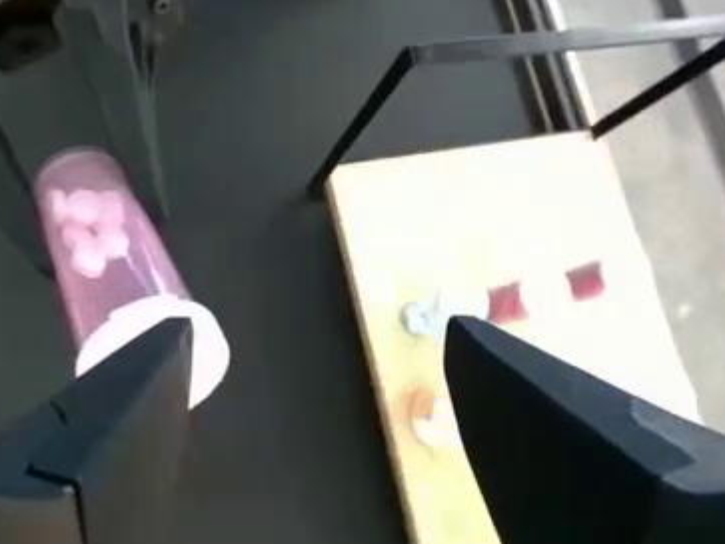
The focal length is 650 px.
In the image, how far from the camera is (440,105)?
49.5cm

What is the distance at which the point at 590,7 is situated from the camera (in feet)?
5.37

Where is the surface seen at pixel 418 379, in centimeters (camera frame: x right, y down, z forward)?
(3.1, 6.3, 39.6)

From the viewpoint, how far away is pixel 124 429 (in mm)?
69

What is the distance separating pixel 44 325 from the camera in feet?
1.24

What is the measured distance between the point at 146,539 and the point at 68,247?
66 millimetres

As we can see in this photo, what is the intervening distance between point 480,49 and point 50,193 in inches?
8.55

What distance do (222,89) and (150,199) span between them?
33.1cm

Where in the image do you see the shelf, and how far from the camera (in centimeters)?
(568, 217), 45.1 centimeters

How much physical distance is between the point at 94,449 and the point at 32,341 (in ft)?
1.17

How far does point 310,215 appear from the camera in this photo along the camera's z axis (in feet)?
1.46

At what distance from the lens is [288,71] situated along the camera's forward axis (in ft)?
1.52

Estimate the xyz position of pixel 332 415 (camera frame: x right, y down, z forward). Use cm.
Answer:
(-2.0, 9.1, 42.0)

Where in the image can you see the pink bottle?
(124, 277)

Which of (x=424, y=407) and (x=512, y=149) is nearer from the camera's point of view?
(x=424, y=407)

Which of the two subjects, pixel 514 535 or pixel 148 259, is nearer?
pixel 514 535

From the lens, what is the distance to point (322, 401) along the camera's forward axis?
42.0 centimetres

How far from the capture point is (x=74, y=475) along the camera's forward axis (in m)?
0.06

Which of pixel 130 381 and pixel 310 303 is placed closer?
pixel 130 381
